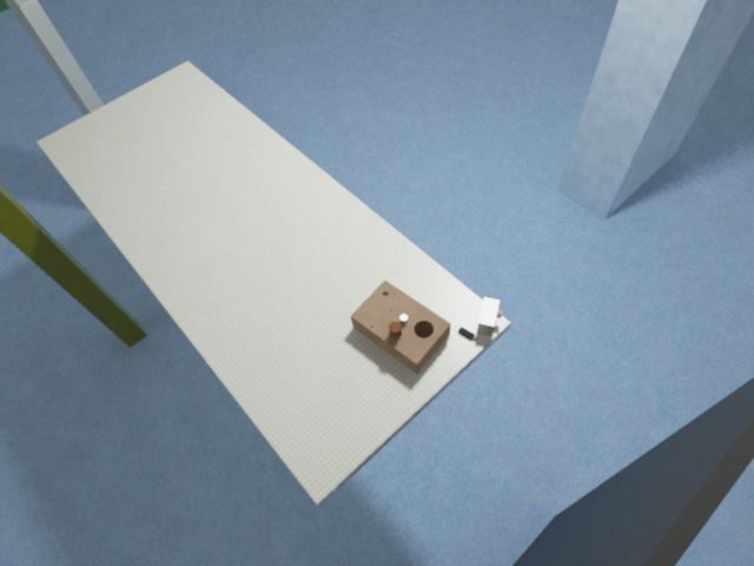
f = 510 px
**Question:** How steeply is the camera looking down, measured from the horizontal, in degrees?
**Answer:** approx. 57°

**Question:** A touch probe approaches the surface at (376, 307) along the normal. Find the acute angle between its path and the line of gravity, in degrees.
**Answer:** approx. 0°

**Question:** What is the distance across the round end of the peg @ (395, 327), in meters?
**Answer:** approx. 0.025 meters

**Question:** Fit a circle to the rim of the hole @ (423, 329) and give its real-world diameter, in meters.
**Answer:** approx. 0.041 meters

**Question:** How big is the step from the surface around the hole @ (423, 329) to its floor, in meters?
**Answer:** approx. 0.037 meters

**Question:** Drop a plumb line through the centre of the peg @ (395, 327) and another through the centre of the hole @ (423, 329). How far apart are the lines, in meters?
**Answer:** approx. 0.059 meters

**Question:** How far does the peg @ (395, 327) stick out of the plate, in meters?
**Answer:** approx. 0.030 meters

